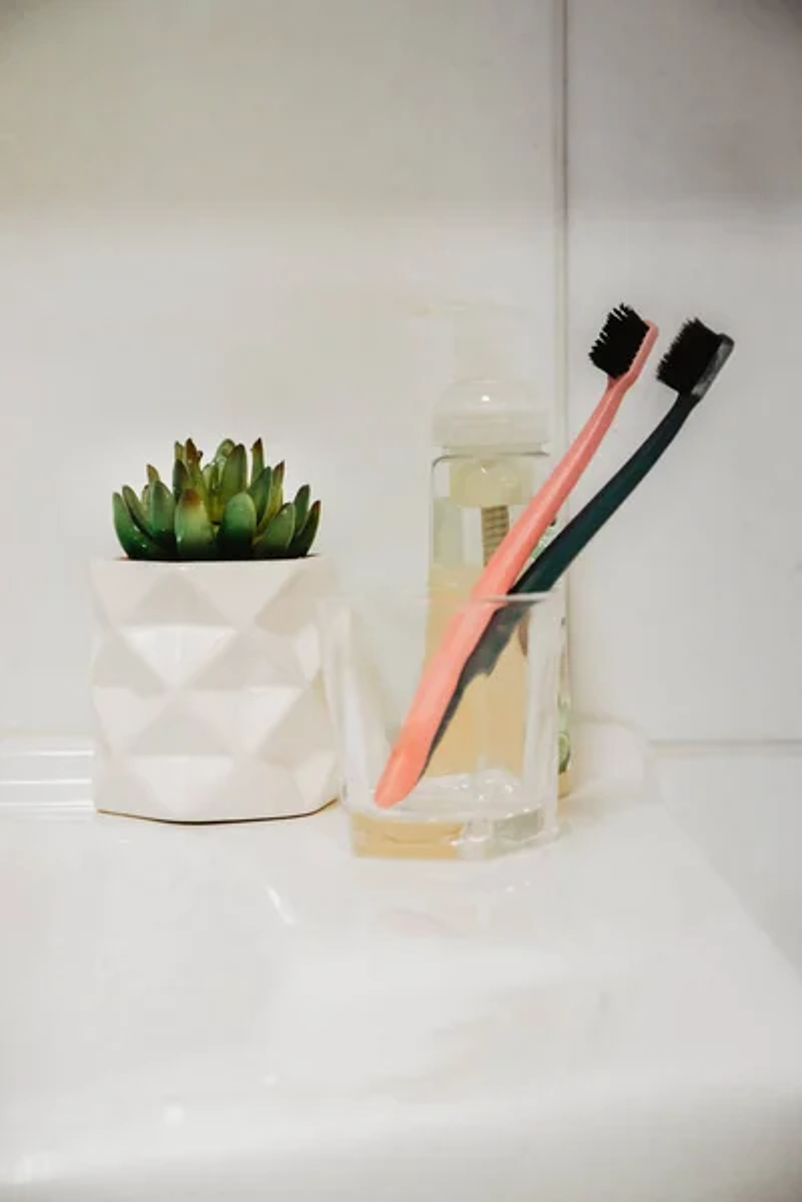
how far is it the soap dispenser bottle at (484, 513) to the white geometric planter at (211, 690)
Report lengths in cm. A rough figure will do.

11 centimeters

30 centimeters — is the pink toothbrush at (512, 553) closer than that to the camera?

no

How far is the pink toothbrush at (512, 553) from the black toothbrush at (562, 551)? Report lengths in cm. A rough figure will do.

2 centimeters

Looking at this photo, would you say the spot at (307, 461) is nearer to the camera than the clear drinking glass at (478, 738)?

no

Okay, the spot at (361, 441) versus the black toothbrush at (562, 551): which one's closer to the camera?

the black toothbrush at (562, 551)

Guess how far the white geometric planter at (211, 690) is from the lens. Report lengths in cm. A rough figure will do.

56 centimeters

